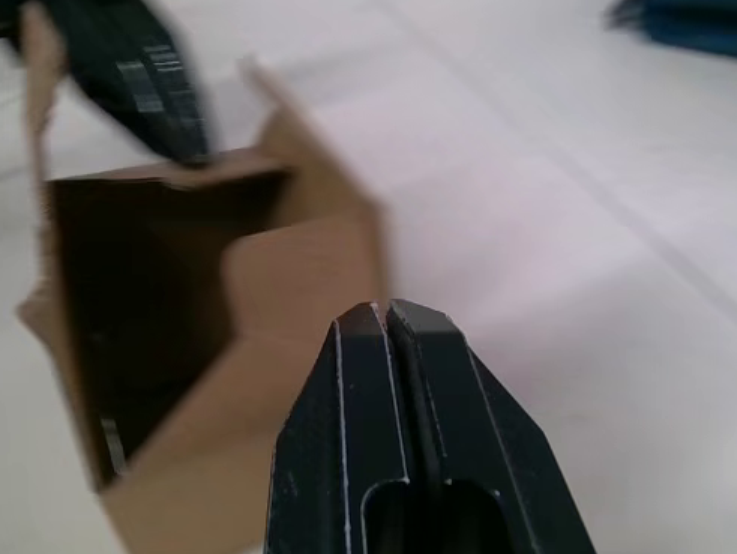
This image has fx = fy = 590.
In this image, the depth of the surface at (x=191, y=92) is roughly 16.0 centimeters.
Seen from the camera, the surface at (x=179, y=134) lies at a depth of 15.6 centimeters.
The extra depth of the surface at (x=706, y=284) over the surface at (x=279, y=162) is 8.1 centimeters.
